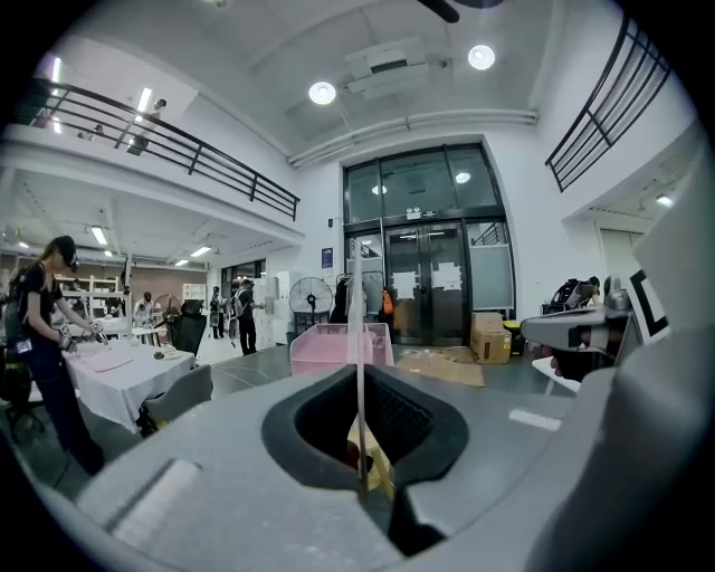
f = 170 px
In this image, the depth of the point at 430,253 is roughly 3.116m.
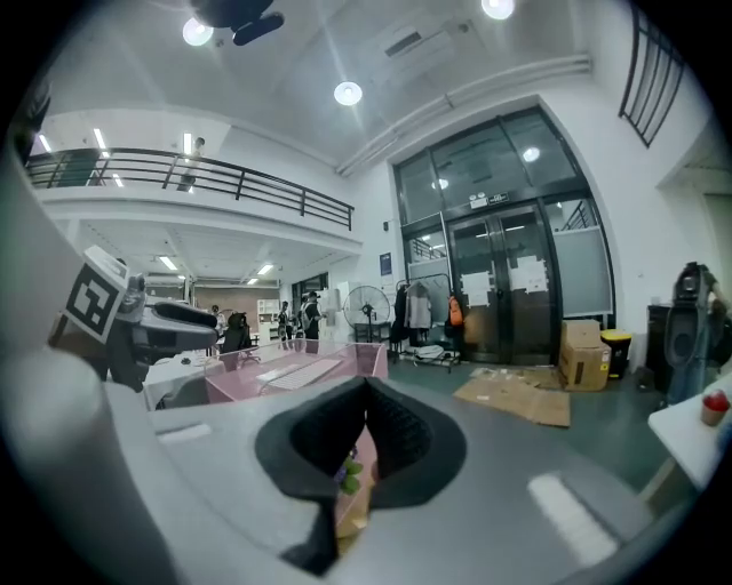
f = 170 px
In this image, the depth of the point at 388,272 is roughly 3.391m.
